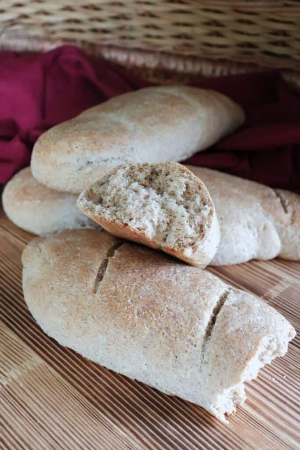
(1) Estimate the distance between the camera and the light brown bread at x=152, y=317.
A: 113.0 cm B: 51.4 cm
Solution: B
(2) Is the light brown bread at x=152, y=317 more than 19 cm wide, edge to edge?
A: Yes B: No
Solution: B
